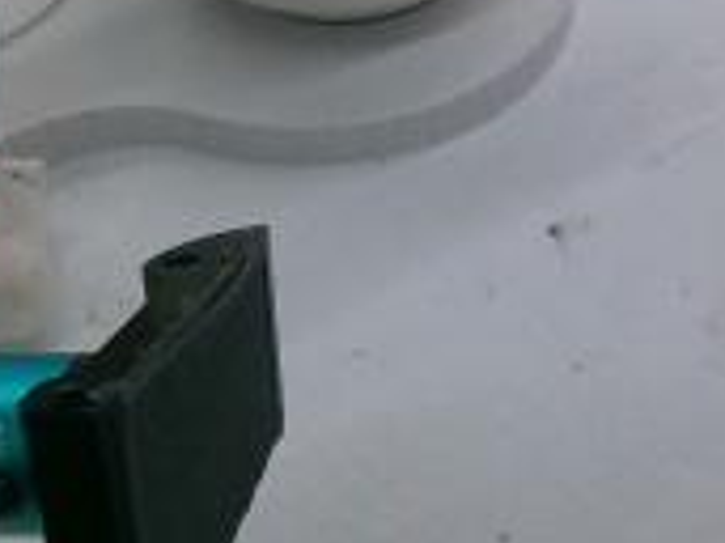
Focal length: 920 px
[request] How far apart are the point at x=44, y=252 and the point at x=629, y=413 in real space, point to point? I need it in millimeters. Just the number.
[reply] 147
[request] Camera distance of the point at x=358, y=78? I need it in millimeters. Just the number.
[reply] 278
[request] Tell me how far into the scene the point at x=44, y=252 sits, measured from the camera. I need it in millimeters. Just the number.
[reply] 236
[request] At what distance from the camera does the point at x=430, y=214 appear? I need it in millimeters. Just the number.
[reply] 260
[request] Which of these is closer to the viewer: the point at x=137, y=78 or the point at x=629, y=413?
[reply] point at x=629, y=413
[request] depth from camera for the point at x=404, y=282
I need it in millimeters. Just the number.
[reply] 247
